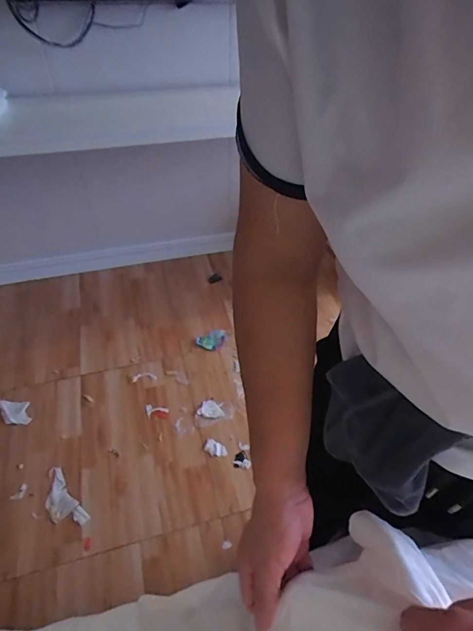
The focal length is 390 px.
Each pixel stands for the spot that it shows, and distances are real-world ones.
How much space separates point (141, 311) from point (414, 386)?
4.582 feet

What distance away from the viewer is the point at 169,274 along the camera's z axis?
1.765 meters

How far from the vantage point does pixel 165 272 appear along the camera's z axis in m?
1.776

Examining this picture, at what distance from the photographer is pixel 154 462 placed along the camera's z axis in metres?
1.196

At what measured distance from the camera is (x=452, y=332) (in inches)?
8.65

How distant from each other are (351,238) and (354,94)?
7.2cm

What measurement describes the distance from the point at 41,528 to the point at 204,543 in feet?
1.498

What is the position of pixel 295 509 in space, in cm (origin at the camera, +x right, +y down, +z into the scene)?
(5.6, 18.6, 37.5)

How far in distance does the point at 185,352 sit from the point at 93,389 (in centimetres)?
34.9

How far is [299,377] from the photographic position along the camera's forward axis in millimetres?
378

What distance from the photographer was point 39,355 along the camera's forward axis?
1.420 meters

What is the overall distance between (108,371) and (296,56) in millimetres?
1370

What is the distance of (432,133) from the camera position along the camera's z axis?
0.166 meters

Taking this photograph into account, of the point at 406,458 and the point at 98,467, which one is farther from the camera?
the point at 98,467

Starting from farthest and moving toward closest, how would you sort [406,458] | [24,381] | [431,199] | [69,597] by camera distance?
[24,381], [69,597], [406,458], [431,199]

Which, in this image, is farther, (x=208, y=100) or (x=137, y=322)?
(x=137, y=322)

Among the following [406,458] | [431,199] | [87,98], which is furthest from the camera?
[87,98]

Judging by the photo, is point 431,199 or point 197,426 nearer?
point 431,199

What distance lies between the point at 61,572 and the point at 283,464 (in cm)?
93.8

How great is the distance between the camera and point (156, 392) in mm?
1363

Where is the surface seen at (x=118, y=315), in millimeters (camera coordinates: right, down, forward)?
(-478, 1, 1580)

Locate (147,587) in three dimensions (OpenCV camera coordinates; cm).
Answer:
(-22.0, 67.5, 96.7)

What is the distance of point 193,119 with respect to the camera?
4.527 feet
